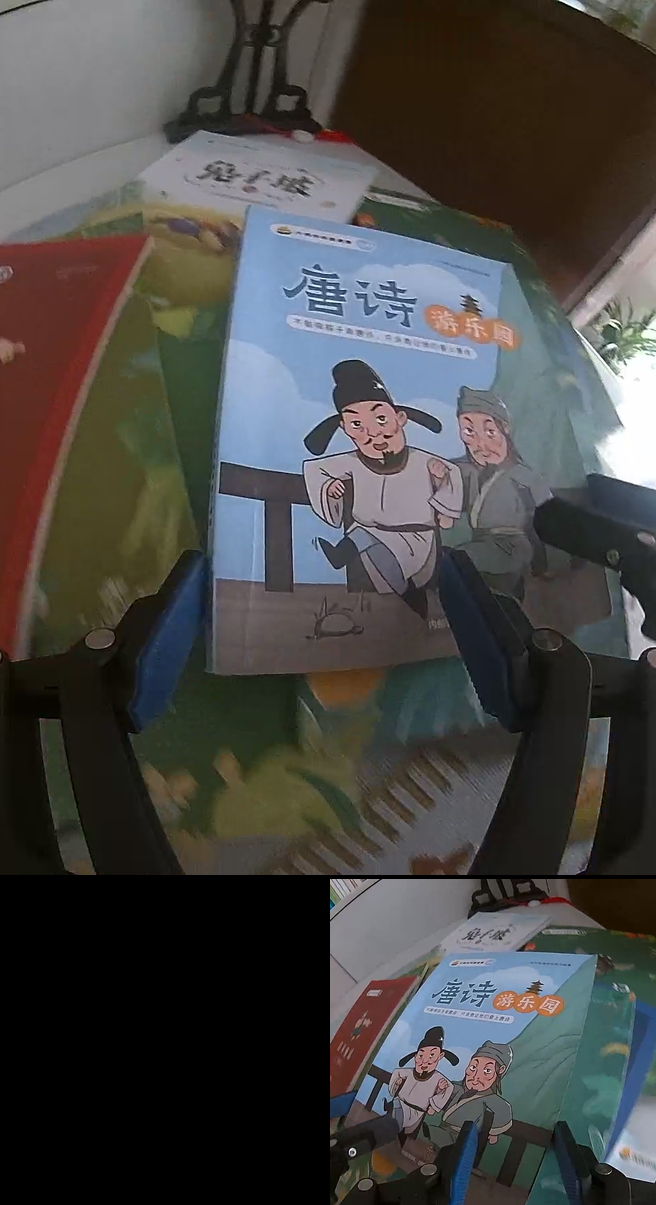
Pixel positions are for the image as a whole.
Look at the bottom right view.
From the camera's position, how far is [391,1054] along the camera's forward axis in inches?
7.18

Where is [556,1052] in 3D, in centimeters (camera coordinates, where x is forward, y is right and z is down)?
(13.8, 4.1, 0.7)

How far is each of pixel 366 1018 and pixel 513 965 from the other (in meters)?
0.229

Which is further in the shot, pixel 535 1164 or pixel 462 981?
pixel 462 981

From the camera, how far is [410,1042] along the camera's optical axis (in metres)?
0.182

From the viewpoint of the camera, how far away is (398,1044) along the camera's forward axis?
7.33 inches

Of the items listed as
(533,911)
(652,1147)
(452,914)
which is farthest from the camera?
(452,914)

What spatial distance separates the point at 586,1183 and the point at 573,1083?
7.2 cm

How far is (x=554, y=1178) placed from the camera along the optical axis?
3.98 inches

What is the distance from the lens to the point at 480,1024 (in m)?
0.168

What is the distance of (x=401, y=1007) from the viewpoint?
25.5 cm

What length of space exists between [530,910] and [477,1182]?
14.82 inches

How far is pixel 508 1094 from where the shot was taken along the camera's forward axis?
133 millimetres

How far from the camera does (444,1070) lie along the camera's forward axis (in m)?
0.156

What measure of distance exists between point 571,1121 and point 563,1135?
0.022 metres

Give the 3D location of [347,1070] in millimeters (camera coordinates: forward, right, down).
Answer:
(238, -190, 30)

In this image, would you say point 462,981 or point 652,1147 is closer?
point 652,1147

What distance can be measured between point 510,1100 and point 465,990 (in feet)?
0.372

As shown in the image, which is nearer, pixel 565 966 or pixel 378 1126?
pixel 378 1126

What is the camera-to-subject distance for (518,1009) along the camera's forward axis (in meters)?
0.165

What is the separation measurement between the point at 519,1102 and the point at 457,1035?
0.073m

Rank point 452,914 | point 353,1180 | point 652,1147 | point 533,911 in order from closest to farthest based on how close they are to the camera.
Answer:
point 652,1147, point 353,1180, point 533,911, point 452,914

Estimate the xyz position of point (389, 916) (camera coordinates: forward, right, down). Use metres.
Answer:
(0.354, -0.212, -0.259)
